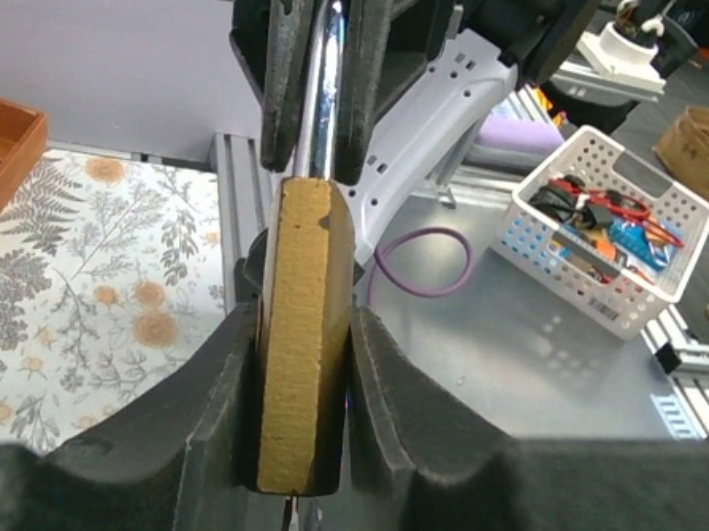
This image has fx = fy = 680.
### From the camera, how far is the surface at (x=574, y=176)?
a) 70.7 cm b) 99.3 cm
b

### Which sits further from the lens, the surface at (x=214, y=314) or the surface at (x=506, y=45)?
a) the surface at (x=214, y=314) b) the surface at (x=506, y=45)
a

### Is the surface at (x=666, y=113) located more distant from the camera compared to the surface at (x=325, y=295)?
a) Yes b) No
a

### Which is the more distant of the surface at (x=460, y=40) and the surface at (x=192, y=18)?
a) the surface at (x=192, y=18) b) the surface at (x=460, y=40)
a

